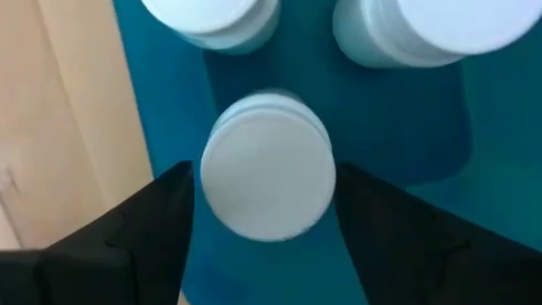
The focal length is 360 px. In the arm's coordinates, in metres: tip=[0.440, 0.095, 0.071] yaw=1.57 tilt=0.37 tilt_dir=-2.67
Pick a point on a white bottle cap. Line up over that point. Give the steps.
White bottle cap: at (267, 165)
Spot straight below the gripper: (265, 177)
Gap right in the image ≈ 0.002 m
Gap up in the image ≈ 0.007 m
Image right, in the arm's axes = (cos(yaw), sin(yaw)) = (cos(1.57), sin(1.57)) = (0.001, 1.000)
Image up, in the arm's axes = (-sin(yaw), cos(yaw)) = (-1.000, 0.001)
Move = gap right × image right + gap up × image up = 0.002 × (0.001, 1.000) + 0.007 × (-1.000, 0.001) = (-0.007, 0.002) m
Target = tip + move = (0.440, 0.095) + (-0.007, 0.002) = (0.433, 0.097) m
Distance to move = √((-0.007)² + 0.002²) = 0.007 m
Lined up to begin with (within 0.02 m)? 0.007 < 0.02, so yes
